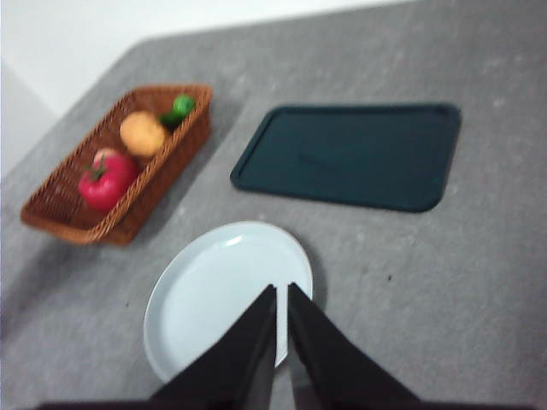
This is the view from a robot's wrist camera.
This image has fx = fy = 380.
The along-axis distance from the fingertips to the white plate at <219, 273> works out to 27 cm.
Along where the gripper points, the separation between its tips and the tomato at <103, 184> is 37 cm.
To be in line with the tomato at <103, 184>, the fingertips should slide 23 cm left.
The left/right gap between the gripper fingers and the white plate measures 7 cm left.
